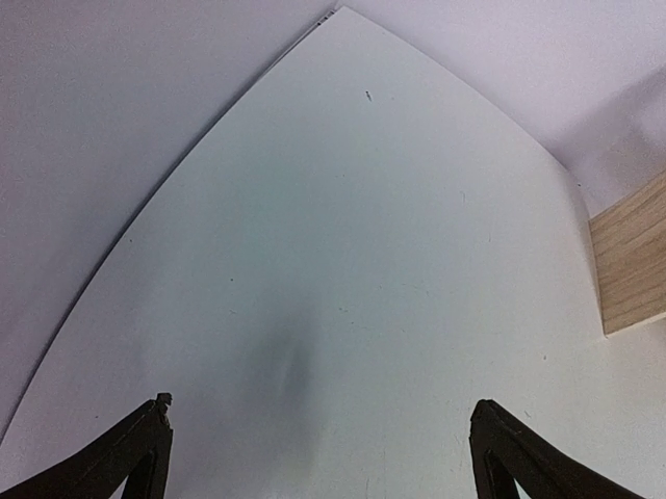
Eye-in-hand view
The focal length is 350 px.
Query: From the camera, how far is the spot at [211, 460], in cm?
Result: The camera is 14.8 cm from the spot at [211, 460].
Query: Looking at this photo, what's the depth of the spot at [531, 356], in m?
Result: Its depth is about 0.267 m.
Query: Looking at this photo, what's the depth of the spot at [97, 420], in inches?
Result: Close to 5.2 in.
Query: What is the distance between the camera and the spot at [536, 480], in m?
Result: Looks like 0.056 m.
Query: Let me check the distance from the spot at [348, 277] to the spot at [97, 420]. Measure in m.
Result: Best guess: 0.170 m.
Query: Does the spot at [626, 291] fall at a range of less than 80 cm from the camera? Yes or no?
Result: yes
